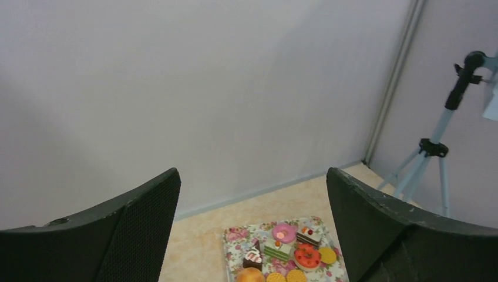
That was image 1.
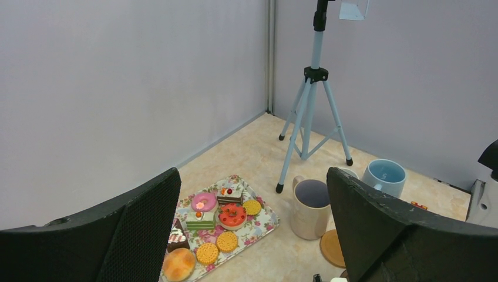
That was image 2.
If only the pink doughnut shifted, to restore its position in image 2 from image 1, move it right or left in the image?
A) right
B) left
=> B
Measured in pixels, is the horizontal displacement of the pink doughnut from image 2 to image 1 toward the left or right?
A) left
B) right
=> B
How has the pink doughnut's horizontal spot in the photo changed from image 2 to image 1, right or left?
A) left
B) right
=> B
